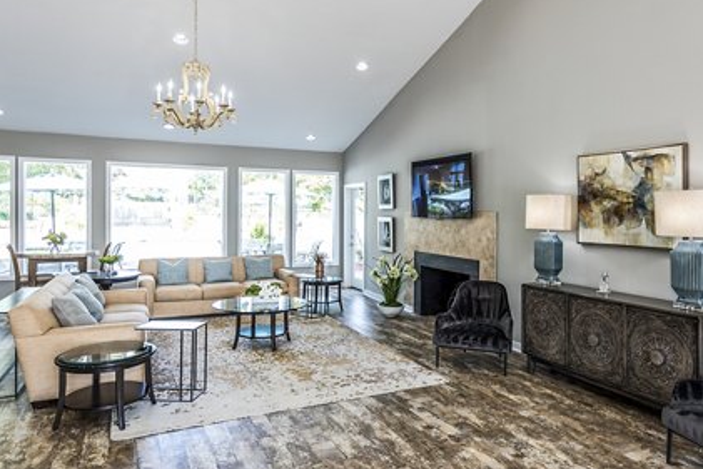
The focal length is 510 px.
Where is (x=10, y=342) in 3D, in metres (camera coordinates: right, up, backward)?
(-3.91, -1.24, -6.15)

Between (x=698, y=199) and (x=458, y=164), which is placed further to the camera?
(x=458, y=164)

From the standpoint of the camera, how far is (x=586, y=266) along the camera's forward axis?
4725mm

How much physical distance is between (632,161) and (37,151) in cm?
833

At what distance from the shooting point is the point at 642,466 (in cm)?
301

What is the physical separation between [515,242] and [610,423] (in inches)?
91.8

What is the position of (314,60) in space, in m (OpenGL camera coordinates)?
(-0.46, 2.23, -6.48)

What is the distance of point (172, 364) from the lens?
5.07m

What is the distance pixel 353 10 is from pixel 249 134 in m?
3.80

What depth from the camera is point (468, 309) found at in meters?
5.33

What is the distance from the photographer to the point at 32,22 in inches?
209

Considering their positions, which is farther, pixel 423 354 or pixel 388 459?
pixel 423 354

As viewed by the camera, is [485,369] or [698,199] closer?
[698,199]

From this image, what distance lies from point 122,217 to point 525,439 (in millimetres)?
7493

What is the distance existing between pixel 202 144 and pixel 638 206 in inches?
285

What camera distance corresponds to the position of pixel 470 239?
6.31 metres

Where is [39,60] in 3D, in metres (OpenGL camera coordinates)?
(-3.60, 2.02, -6.05)

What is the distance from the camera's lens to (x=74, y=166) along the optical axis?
8437mm

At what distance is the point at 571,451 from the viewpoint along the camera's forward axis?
10.6ft

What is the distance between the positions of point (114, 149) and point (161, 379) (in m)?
5.29

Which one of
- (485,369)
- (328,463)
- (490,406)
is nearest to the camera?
(328,463)

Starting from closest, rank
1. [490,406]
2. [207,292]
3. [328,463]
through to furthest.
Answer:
[328,463], [490,406], [207,292]

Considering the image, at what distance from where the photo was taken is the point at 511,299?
18.6ft
